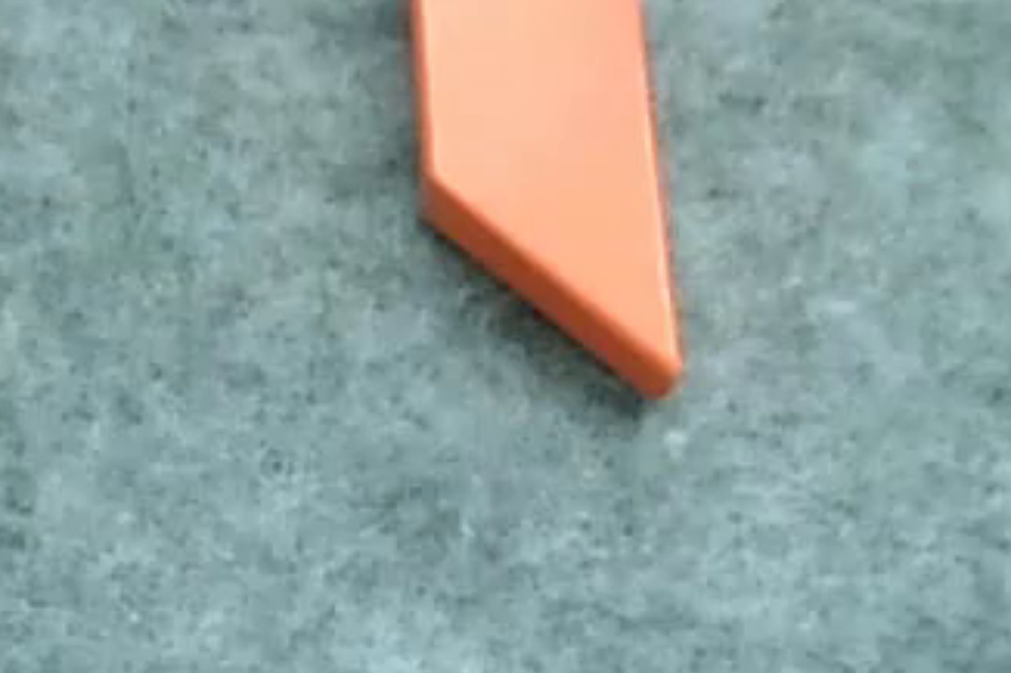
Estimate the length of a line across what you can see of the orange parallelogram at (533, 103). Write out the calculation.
True span ~ 2.6 cm
Opposite edges: (418, 116), (652, 91)
Span in the image = sqrt((652 - 418)**2 + (116 - 91)**2) = 235 px
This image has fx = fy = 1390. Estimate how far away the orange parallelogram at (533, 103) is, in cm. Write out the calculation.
Distance = focal length * true span / span in the image = 1390 * 2.6 / 235 = 15.4 cm
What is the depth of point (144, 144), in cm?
16.3
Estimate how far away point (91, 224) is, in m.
0.161
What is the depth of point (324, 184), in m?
0.161
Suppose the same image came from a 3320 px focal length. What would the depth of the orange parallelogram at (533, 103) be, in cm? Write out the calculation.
Distance = focal length * true span / span in the image = 3320 * 2.6 / 235 = 36.7 cm
